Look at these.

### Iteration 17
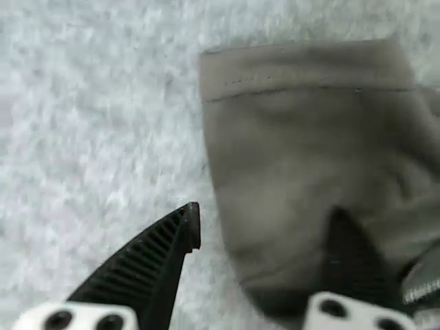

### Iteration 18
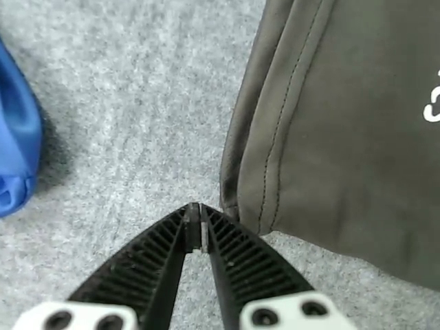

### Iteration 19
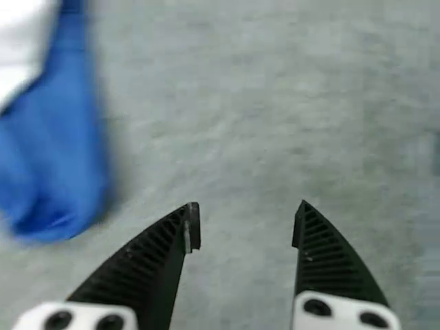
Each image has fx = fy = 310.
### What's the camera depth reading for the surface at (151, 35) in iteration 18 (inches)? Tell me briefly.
I'd say 5.3 in.

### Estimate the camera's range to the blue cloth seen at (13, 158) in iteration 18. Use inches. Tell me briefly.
About 4.9 in.

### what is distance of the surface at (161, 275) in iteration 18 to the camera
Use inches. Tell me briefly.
Depth: 3.5 in.

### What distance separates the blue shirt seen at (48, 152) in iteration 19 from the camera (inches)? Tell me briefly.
That's 6.6 in.

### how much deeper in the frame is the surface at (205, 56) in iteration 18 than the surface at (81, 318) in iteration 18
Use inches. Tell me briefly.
Looks like 2.6 in.

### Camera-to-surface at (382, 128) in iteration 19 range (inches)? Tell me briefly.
Depth: 7.4 in.

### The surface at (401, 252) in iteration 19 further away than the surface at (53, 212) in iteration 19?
yes

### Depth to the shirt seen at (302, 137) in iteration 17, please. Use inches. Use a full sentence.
The shirt seen at (302, 137) in iteration 17 sits about 5.3 in away.

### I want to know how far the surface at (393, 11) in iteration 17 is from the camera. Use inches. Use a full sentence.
The camera is 5.3 in from the surface at (393, 11) in iteration 17.

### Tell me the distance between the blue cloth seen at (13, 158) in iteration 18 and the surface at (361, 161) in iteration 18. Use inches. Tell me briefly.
About 6.0 in.

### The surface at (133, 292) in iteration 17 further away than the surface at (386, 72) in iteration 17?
no

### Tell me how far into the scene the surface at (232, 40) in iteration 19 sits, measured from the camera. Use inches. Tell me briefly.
Depth: 7.1 in.

